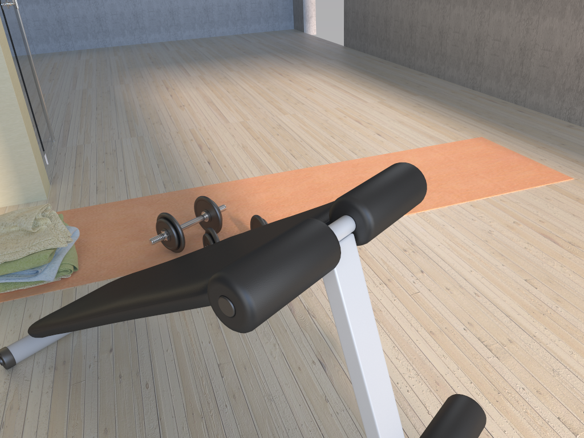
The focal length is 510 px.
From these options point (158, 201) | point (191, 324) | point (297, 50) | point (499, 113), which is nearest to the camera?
point (191, 324)

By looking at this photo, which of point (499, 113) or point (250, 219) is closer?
point (250, 219)

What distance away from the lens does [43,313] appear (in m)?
1.77

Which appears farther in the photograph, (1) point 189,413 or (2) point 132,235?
(2) point 132,235

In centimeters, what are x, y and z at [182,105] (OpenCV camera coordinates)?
(-90, -93, 414)

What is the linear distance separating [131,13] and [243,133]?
472 centimetres

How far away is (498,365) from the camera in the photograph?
1.45 metres

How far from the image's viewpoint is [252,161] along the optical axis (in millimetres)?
2966

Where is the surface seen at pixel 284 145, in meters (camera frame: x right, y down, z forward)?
(-0.05, -0.46, 3.18)

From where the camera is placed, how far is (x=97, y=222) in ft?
7.74

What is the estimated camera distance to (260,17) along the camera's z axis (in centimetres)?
767

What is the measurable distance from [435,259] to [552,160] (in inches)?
50.3

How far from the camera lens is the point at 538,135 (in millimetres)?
3124

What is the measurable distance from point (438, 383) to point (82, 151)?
2695 mm

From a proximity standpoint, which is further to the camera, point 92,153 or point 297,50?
point 297,50

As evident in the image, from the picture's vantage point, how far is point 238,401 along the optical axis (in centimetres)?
138

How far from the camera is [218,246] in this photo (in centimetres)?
109

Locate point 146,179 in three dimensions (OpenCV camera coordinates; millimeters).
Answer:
(-806, -219, 2798)

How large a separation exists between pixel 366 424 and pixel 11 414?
1062 millimetres

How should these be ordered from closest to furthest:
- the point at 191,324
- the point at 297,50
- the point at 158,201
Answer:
1. the point at 191,324
2. the point at 158,201
3. the point at 297,50

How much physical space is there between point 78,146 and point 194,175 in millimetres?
1046

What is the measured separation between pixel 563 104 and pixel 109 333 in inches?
123

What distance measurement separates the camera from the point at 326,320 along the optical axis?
5.45ft
